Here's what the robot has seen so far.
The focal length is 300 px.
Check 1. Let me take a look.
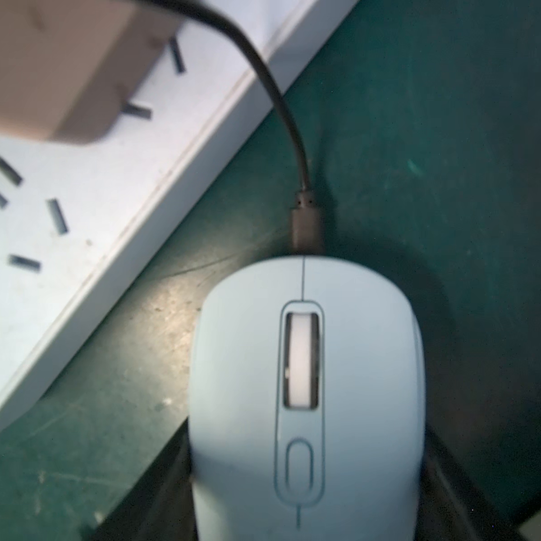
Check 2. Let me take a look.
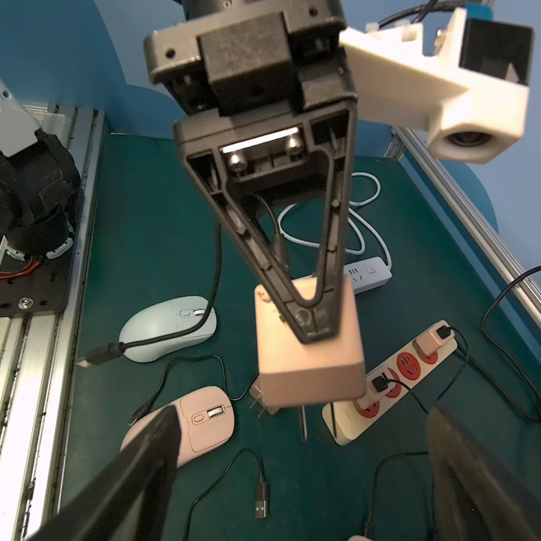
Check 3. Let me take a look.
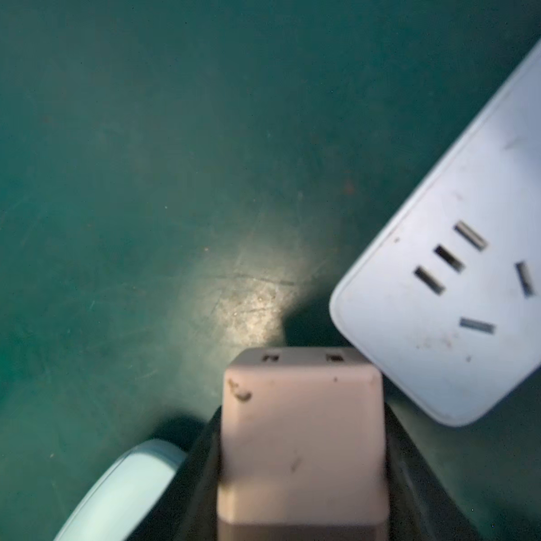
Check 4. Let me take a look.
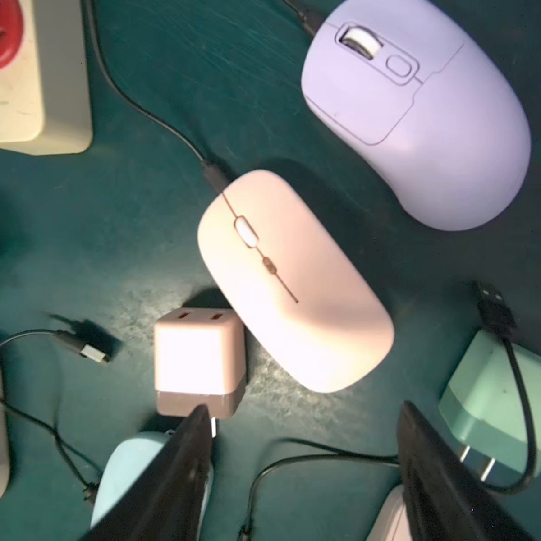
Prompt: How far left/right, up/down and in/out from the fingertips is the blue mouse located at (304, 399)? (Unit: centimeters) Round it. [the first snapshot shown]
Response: right by 0 cm, then up by 3 cm, then back by 1 cm

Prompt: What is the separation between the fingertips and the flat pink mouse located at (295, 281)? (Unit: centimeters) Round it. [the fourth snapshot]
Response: ~6 cm

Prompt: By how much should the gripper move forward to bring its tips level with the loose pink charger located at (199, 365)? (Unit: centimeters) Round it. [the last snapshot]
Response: ~5 cm

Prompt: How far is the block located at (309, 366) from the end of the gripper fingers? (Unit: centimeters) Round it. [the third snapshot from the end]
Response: ~2 cm

